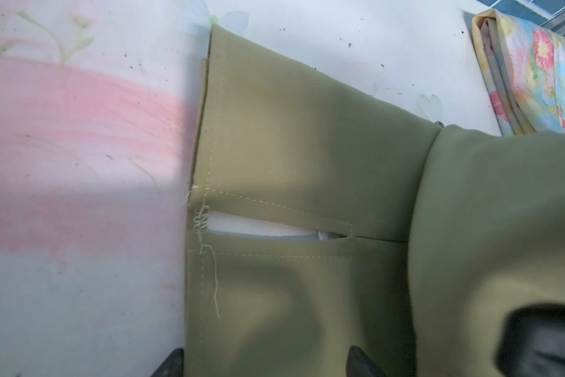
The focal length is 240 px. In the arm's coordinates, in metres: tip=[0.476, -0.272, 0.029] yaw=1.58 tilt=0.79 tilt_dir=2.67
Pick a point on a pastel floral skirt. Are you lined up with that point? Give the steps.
Pastel floral skirt: at (540, 73)
Spot straight below the gripper: (249, 348)
Gap right in the picture ≈ 0.346 m
Gap up in the picture ≈ 0.240 m
Picture right, in the arm's axes = (cos(yaw), sin(yaw)) = (cos(1.58), sin(1.58)) = (-0.009, 1.000)
Picture up, in the arm's axes = (-sin(yaw), cos(yaw)) = (-1.000, -0.009)
Move = gap right * picture right + gap up * picture up = 0.346 * (-0.009, 1.000) + 0.240 * (-1.000, -0.009) = (-0.243, 0.344) m
Goal = tip + move = (0.476, -0.272) + (-0.243, 0.344) = (0.233, 0.072) m
Distance to move = sqrt((-0.243)^2 + 0.344^2) = 0.421 m
Lined up (within 0.02 m)? 0.421 >= 0.02, so no
